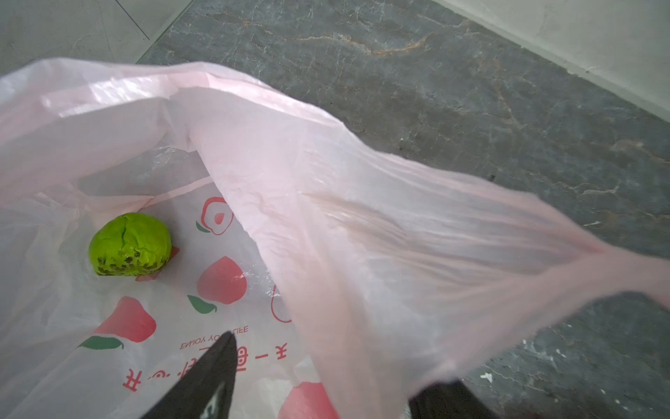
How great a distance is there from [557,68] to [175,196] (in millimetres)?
521

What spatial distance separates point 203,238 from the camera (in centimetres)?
29.7

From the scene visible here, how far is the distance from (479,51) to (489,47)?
0.014 metres

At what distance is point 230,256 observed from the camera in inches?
11.35

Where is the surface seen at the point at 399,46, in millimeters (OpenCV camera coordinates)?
(111, -215, 329)

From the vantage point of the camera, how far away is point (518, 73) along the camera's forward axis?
0.305m

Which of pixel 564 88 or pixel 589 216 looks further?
pixel 564 88

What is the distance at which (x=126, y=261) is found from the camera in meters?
0.244

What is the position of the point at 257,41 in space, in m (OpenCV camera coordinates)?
(-0.097, -0.237, 0.354)

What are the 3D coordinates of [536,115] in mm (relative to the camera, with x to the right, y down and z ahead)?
(269, -109, 292)

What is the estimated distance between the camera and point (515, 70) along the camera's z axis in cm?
30.6

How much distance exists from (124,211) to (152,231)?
0.263 feet

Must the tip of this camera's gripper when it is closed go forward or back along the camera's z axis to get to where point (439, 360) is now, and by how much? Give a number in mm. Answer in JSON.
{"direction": "forward", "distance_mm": 145}

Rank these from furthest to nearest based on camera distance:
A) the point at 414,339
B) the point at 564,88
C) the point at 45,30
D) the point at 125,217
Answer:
the point at 45,30, the point at 564,88, the point at 125,217, the point at 414,339

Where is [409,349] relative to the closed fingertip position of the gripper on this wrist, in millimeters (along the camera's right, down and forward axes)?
(42, 11, 15)

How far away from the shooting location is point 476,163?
0.940 feet

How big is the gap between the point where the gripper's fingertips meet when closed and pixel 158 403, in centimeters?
5.3

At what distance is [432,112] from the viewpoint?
0.305 meters

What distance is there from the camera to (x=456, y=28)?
0.327 m

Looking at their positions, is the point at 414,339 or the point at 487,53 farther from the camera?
the point at 487,53

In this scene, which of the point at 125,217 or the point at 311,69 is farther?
the point at 311,69

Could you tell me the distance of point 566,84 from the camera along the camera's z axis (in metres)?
0.296

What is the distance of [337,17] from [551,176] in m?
0.345

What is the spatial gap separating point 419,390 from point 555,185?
32.1 centimetres

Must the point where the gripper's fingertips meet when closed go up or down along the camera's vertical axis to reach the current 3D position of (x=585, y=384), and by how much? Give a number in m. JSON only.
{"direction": "down", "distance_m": 0.113}

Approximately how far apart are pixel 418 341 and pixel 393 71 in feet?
1.024

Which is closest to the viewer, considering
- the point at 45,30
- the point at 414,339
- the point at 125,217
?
the point at 414,339
